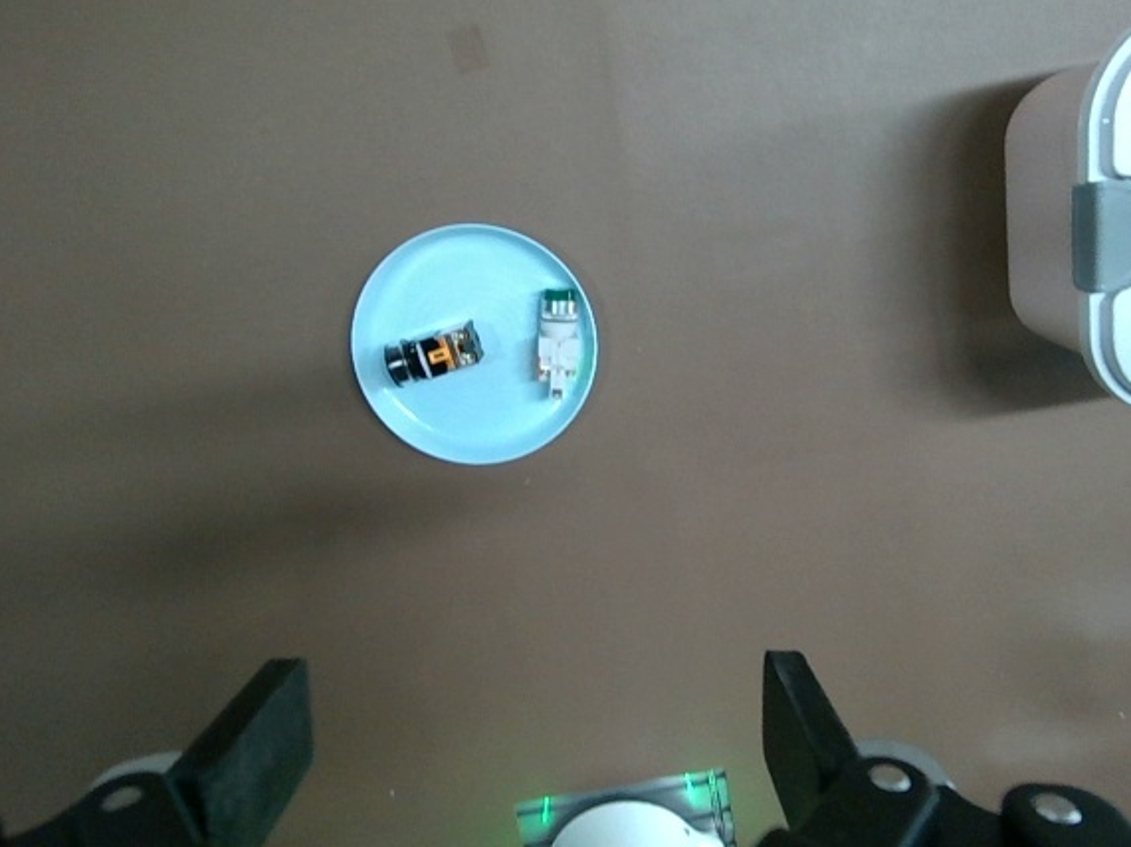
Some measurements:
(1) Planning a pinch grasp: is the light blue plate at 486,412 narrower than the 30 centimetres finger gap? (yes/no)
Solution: Yes.
